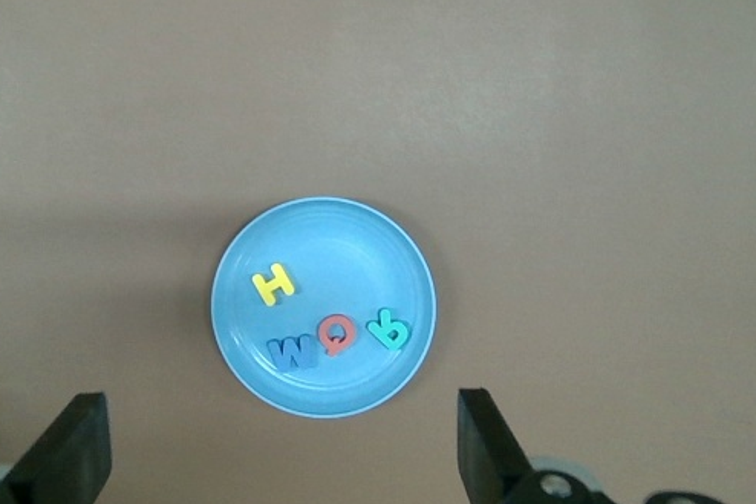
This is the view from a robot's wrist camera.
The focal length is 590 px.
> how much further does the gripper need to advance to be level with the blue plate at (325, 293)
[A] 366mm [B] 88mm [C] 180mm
A
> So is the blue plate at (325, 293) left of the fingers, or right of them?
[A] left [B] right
B
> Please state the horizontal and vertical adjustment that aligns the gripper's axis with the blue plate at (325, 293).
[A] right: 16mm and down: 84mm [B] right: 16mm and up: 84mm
A
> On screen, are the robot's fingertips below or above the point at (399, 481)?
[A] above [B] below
A
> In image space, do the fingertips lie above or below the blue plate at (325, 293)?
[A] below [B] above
A
